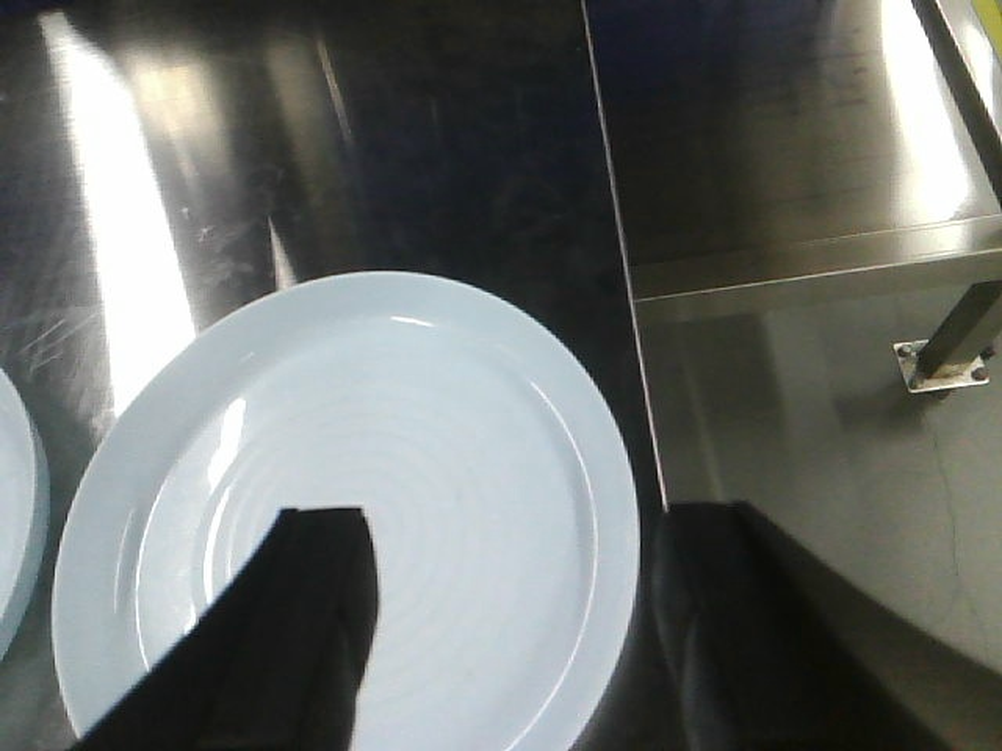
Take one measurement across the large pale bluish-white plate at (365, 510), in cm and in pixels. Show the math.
Physical size: about 18.3 cm
Edge pixels: (79, 491), (635, 529)
Size in pixels = sqrt((635 - 79)^2 + (529 - 491)^2) = 557 px
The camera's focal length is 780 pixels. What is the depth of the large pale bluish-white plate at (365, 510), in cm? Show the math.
Distance from the camera = focal length * physical size / size in pixels = 780 * 18.3 / 557 = 25.6 cm
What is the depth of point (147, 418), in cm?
27.7
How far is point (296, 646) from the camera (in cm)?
8.3
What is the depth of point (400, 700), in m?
0.23
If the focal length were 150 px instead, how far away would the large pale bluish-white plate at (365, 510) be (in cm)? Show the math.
Distance from the camera = focal length * physical size / size in pixels = 150 * 18.3 / 557 = 4.9 cm
